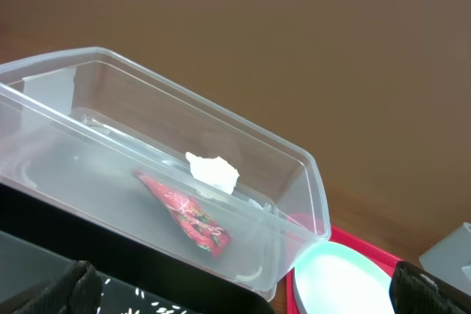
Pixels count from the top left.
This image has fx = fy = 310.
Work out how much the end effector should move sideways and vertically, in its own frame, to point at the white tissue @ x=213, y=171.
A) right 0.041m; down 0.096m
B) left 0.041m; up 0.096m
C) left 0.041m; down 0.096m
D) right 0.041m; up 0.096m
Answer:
C
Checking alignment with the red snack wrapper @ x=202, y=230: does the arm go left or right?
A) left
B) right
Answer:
A
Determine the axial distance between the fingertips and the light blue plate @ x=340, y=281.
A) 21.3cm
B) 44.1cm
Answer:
A
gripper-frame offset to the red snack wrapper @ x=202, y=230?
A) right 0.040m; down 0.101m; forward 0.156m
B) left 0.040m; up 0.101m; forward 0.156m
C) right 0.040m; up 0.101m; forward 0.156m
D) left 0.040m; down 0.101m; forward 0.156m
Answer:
D
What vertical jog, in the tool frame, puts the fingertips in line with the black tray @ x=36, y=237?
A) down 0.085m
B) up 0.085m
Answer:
A
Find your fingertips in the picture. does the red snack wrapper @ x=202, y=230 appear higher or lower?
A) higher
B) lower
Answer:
A
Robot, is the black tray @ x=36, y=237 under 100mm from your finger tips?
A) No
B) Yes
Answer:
A
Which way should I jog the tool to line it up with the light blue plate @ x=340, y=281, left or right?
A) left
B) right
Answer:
B
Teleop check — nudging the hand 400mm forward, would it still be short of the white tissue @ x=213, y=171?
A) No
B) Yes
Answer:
A
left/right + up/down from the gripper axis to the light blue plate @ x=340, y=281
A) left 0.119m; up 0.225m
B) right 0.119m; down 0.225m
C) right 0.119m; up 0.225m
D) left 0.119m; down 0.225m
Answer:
B
